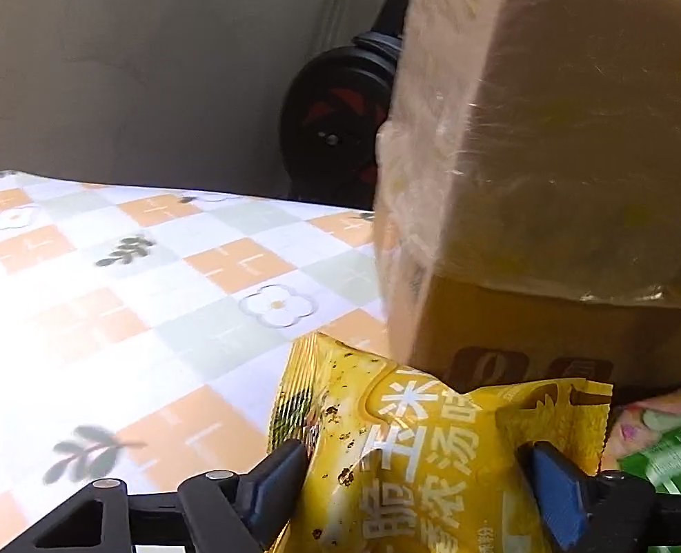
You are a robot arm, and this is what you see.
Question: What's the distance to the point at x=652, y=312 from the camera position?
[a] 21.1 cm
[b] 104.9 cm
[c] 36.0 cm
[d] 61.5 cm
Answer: [a]

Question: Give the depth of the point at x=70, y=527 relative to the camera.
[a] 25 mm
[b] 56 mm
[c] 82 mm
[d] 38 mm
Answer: [c]

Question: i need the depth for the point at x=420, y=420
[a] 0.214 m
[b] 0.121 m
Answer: [b]

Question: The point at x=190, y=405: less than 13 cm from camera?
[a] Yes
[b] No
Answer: [b]

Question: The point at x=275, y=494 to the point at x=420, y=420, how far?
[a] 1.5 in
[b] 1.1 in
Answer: [a]

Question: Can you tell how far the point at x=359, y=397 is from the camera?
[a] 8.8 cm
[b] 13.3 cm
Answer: [b]

